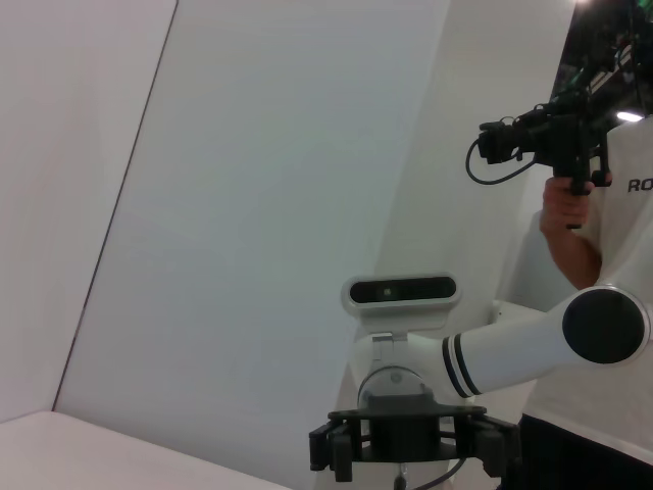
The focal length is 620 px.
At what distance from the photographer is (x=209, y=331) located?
3.024 ft

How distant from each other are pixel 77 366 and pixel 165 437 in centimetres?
16.6

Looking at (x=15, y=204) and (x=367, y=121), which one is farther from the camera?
(x=367, y=121)

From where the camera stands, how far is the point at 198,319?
922 mm

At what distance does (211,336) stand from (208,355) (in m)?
0.029

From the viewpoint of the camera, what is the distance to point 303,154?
3.054 ft

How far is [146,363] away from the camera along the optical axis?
91.8 cm

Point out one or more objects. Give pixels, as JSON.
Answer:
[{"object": "person", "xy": [603, 224]}, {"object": "white arm segment", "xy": [531, 343]}]

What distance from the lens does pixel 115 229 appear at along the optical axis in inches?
36.48

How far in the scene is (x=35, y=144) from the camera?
70.6 cm

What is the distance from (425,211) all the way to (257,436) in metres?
1.122

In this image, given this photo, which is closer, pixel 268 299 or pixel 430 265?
pixel 268 299

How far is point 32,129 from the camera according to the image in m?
0.693

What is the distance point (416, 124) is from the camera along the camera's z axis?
0.969 meters

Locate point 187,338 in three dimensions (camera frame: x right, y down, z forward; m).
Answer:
(-0.196, 0.134, 0.921)

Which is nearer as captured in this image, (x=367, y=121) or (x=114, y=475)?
(x=114, y=475)

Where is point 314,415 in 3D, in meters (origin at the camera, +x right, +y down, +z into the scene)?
(-0.007, 0.251, 0.926)

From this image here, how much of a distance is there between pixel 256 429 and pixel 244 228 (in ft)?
0.978
